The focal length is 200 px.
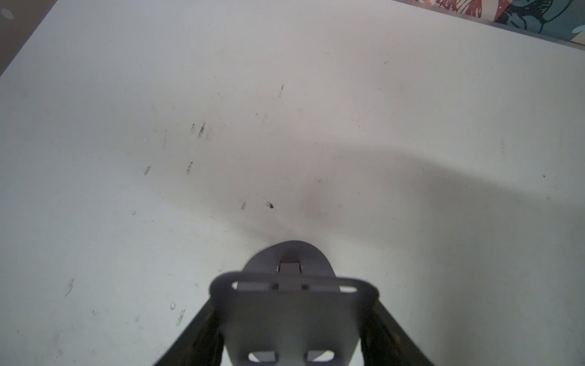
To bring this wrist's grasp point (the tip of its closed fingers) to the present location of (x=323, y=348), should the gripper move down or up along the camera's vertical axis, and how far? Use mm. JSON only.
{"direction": "down", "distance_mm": 18}

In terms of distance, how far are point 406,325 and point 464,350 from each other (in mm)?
45

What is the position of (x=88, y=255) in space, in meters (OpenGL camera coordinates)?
(-0.176, -0.062, -0.178)

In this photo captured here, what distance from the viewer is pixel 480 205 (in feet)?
0.603

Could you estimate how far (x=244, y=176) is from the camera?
0.633ft

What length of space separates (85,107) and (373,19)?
32.4 cm

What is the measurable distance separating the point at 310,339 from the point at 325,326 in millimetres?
12

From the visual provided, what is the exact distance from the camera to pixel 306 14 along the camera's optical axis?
0.237 meters

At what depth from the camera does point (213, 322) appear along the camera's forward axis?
70 mm

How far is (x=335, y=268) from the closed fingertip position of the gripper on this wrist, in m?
0.090

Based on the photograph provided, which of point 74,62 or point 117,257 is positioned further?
point 74,62

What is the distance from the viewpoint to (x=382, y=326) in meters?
0.067

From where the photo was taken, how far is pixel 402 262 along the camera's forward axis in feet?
0.570

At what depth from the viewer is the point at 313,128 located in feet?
0.668

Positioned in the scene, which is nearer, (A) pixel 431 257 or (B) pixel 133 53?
(A) pixel 431 257

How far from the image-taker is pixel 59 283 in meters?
0.173

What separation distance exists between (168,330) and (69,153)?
0.185 m

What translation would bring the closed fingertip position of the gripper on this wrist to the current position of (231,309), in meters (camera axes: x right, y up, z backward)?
(-0.020, 0.008, 0.022)

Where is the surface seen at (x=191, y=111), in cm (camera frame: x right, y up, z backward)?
(-10.2, 6.3, -21.0)

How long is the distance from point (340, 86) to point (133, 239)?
0.782 ft

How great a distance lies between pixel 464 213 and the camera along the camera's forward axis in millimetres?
183

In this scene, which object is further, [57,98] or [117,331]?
[57,98]

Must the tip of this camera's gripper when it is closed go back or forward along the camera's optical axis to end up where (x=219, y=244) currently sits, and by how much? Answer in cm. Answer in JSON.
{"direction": "forward", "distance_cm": 8.5}

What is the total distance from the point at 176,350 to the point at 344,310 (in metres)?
0.053

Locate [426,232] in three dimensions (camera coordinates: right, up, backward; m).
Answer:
(0.118, -0.044, -0.179)
